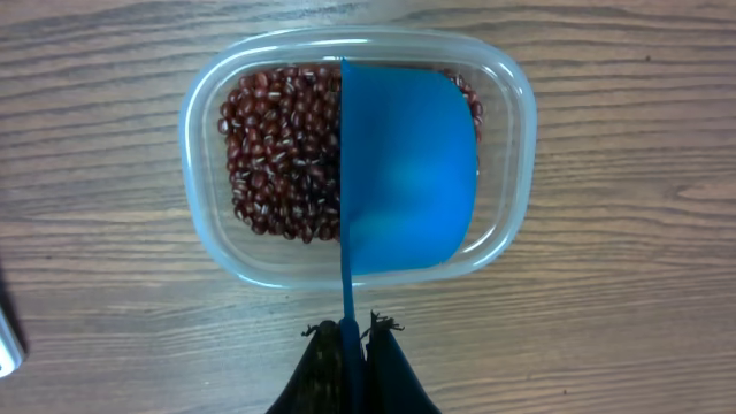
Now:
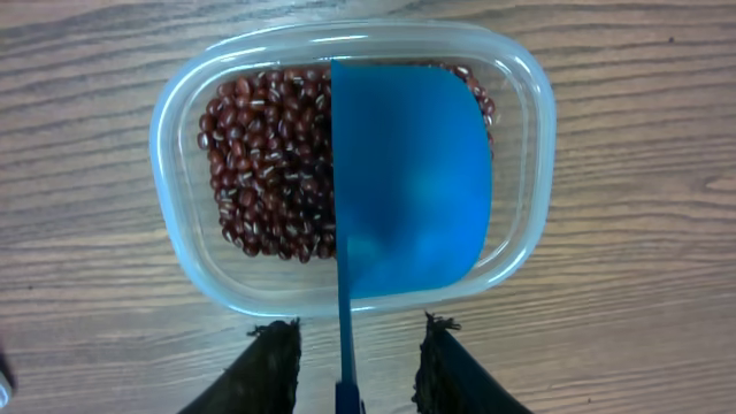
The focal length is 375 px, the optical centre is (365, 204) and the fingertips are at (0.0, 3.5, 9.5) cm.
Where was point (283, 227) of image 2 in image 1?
[290, 208]
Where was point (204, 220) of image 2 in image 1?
[220, 201]
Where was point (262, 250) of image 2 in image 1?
[269, 229]
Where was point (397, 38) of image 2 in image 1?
[398, 44]
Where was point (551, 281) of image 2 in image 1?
[533, 275]
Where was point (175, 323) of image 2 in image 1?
[181, 298]
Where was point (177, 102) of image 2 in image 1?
[204, 91]
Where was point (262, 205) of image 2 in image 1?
[272, 187]
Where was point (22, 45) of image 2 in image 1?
[58, 33]
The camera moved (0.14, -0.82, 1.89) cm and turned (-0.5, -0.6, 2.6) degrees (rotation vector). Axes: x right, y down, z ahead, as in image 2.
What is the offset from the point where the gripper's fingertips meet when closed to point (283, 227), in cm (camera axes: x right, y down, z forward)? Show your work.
Same point in image 1: (290, 208)
Lens distortion: small
Corrected for the turn = (290, 208) rotated by (0.5, 0.6, -2.6) degrees = (294, 208)
Parallax in y = 208 - 227 = -19 px
Pixels from centre = 208 - 204 = 4 px
Depth = (focal length * move down - pixels from centre * move ahead) / parallax = (375 * (-0.82) - 4 * 1.89) / (-19) = (-307.5 - 7.56) / (-19) = -315.06 / (-19) = 16.6 cm
Right of the camera = (x - centre x) * depth / focal length = (283 - 365) * 16.6 / 375 = -3.6 cm
Down from the camera = (y - centre y) * depth / focal length = (227 - 204) * 16.6 / 375 = 1.0 cm
Offset = (right, down, depth) - fingertips = (-3.6, 1.0, 16.6) - (0.0, 3.5, 9.5) = (-3.6, -2.5, 7.1) cm
Between the fingers? no
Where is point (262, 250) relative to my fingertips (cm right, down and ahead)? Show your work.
Same point in image 1: (269, 229)
Lens distortion: small
Corrected for the turn = (269, 229) rotated by (0.5, 0.6, -2.6) degrees = (274, 230)
Parallax in y = 230 - 250 = -20 px
Pixels from centre = 230 - 204 = 26 px
Depth = (focal length * move down - pixels from centre * move ahead) / parallax = (375 * (-0.82) - 26 * 1.89) / (-20) = (-307.5 - 49.14) / (-20) = -356.64 / (-20) = 17.8 cm
Right of the camera = (x - centre x) * depth / focal length = (262 - 365) * 17.8 / 375 = -4.9 cm
Down from the camera = (y - centre y) * depth / focal length = (250 - 204) * 17.8 / 375 = 2.2 cm
Offset = (right, down, depth) - fingertips = (-4.9, 2.2, 17.8) - (0.0, 3.5, 9.5) = (-4.9, -1.3, 8.3) cm
Between the fingers? no
